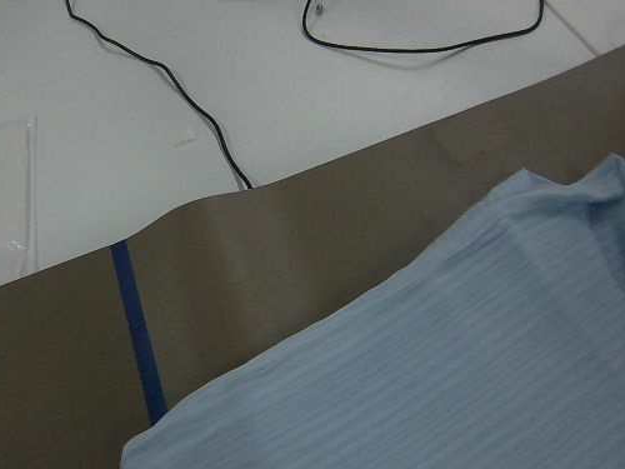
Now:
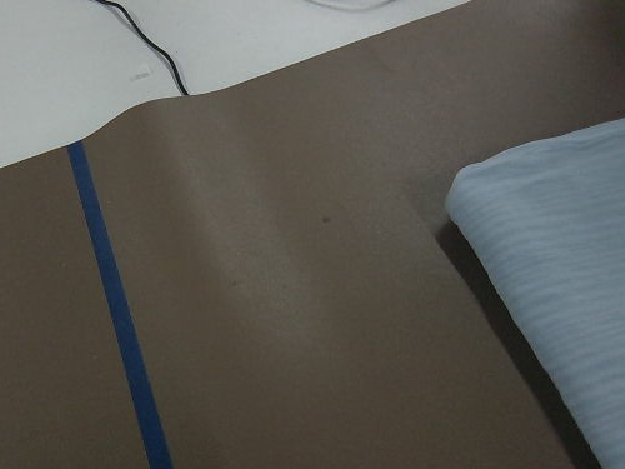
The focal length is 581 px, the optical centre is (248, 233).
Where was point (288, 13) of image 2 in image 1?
[338, 71]
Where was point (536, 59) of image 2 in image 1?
[622, 151]
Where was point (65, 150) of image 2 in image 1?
[109, 251]
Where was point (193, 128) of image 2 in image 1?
[242, 228]
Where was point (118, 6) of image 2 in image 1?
[162, 66]
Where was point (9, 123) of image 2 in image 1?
[53, 193]
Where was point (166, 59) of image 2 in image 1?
[212, 124]
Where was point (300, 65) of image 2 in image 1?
[356, 156]
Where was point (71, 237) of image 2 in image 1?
[115, 353]
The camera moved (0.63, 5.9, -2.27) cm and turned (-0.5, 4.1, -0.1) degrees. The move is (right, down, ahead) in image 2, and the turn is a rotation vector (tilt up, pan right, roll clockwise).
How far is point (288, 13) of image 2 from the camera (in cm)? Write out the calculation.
Same point in image 1: (338, 71)
Lens distortion: small
With the camera's turn undone = (338, 71) rotated by (0.5, -4.1, 0.1) degrees = (296, 67)
Parallax in y = 67 - 13 = 54 px
Pixels from centre = 67 - 233 = -166 px
Depth = (focal length * move down - pixels from centre * move ahead) / parallax = (581 * 5.9 - (-166) * (-2.27)) / 54 = (3427.9 - 376.82) / 54 = 3051.08 / 54 = 56.5 cm
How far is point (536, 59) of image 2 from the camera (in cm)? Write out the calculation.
Same point in image 1: (622, 151)
Lens distortion: small
With the camera's turn undone = (622, 151) rotated by (0.5, -4.1, 0.1) degrees = (566, 150)
Parallax in y = 150 - 59 = 91 px
Pixels from centre = 150 - 233 = -83 px
Depth = (focal length * move down - pixels from centre * move ahead) / parallax = (581 * 5.9 - (-83) * (-2.27)) / 91 = (3427.9 - 188.41) / 91 = 3239.49 / 91 = 35.6 cm
